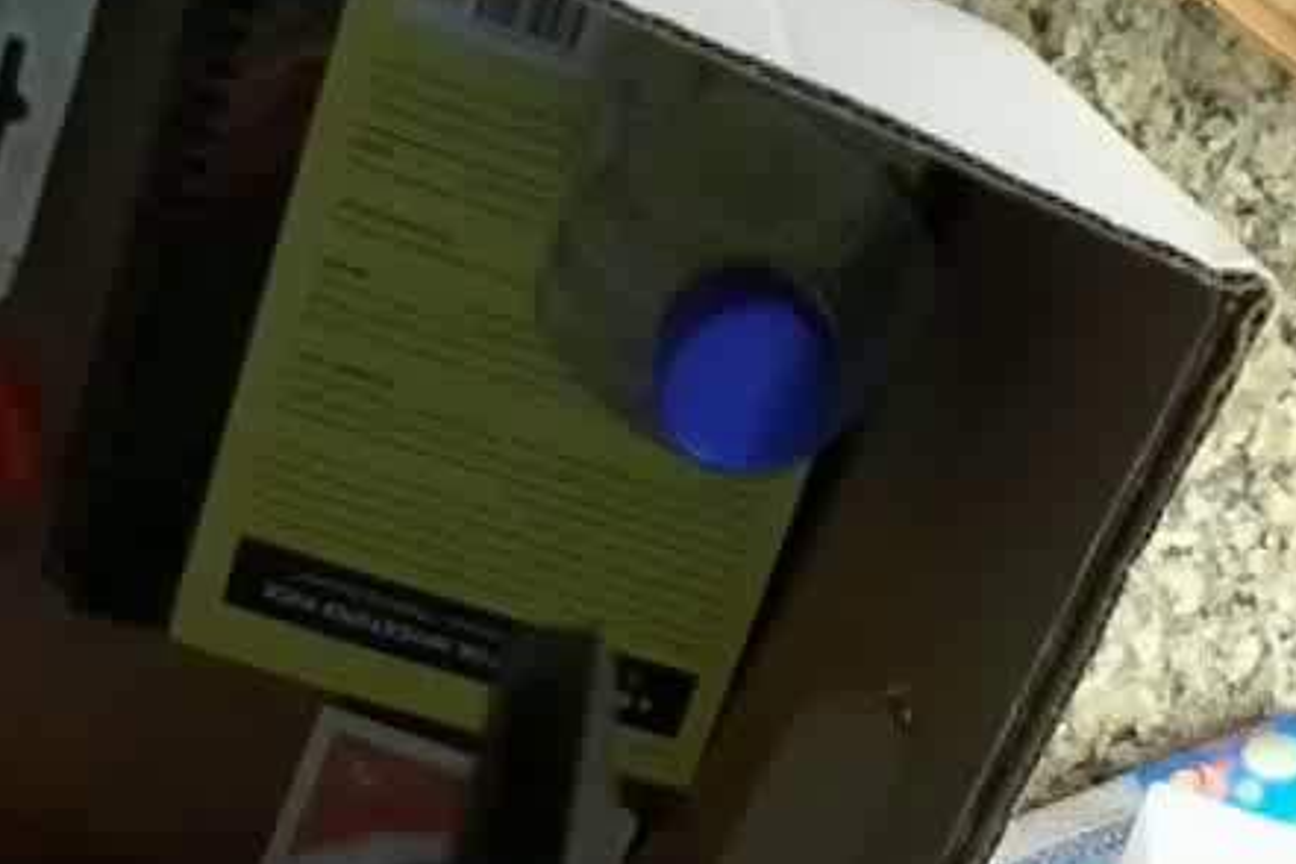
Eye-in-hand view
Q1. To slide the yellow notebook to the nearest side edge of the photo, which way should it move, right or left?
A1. Left

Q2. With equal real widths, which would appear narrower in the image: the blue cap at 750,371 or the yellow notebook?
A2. The yellow notebook

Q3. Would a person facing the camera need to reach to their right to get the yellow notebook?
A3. Yes

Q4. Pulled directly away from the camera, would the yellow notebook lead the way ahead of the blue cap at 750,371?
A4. Yes

